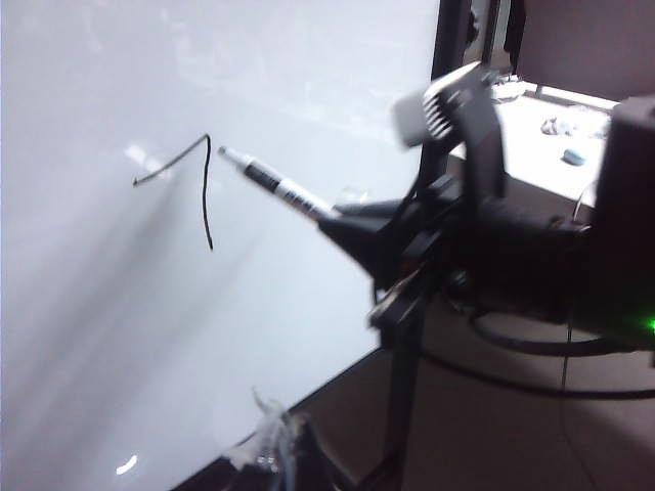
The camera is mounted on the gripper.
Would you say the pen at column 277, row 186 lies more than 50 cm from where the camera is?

nope

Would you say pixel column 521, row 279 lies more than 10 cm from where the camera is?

yep

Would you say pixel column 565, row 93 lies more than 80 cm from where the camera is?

yep

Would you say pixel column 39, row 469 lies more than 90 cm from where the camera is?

nope

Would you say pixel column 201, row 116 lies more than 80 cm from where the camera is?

nope

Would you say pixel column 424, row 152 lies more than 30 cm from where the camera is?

yep

